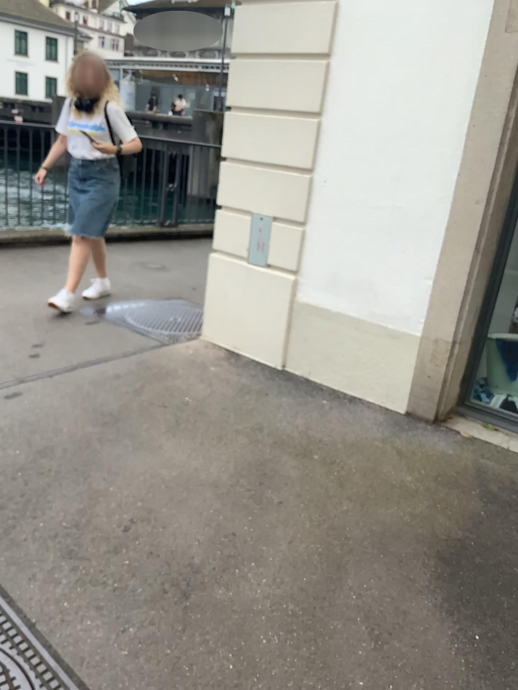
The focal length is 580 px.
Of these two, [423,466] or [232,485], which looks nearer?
[232,485]

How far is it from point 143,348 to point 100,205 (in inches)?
42.6

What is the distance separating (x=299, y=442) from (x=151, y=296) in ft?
7.79

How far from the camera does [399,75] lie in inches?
107

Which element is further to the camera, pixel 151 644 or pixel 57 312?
pixel 57 312

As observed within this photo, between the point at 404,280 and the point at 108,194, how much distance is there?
2.12m

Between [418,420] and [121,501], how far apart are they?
61.4 inches

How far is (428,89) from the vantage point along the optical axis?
8.63 ft

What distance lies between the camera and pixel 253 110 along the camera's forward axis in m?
3.25

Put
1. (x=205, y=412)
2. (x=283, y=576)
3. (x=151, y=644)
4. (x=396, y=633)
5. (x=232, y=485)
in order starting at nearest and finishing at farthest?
(x=151, y=644) → (x=396, y=633) → (x=283, y=576) → (x=232, y=485) → (x=205, y=412)

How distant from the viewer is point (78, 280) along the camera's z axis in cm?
403

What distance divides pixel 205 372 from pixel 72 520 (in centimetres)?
138

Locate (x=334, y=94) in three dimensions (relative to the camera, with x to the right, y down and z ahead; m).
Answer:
(0.38, -1.22, 2.93)

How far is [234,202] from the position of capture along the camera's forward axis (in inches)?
135

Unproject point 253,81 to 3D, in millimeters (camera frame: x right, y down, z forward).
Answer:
(-24, -1413, 3213)

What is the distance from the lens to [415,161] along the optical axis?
273 cm

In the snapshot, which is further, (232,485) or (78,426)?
(78,426)

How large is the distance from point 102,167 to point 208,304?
1196 millimetres

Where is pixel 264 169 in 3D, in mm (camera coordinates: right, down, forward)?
(36, -938, 3266)

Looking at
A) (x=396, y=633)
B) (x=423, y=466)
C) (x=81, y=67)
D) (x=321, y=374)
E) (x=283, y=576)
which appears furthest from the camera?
(x=81, y=67)

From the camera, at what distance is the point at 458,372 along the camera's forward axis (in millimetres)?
2896

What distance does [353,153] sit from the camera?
2.92m

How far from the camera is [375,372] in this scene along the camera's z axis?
10.1 feet
